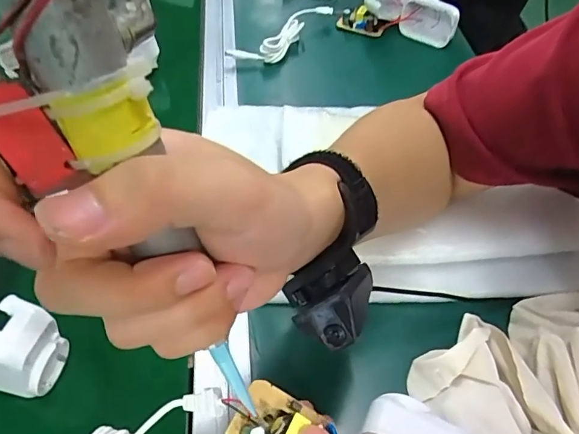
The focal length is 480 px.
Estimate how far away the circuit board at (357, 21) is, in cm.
62.0
